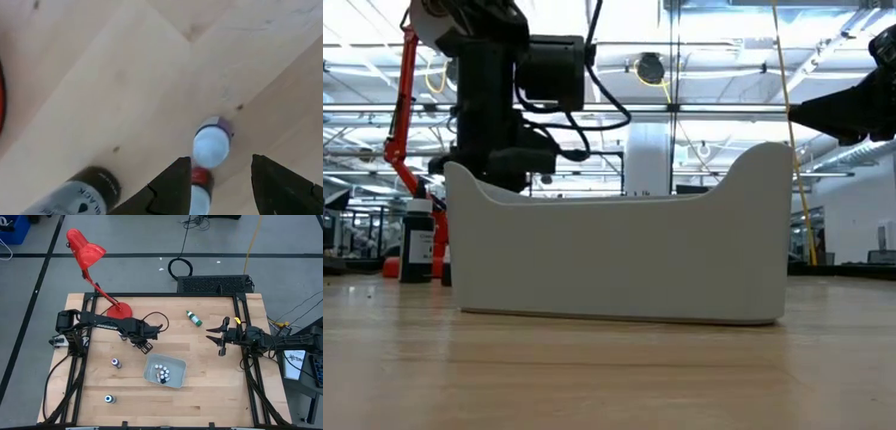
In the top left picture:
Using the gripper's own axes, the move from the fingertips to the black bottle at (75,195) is 8 cm left, 3 cm down and 1 cm forward.
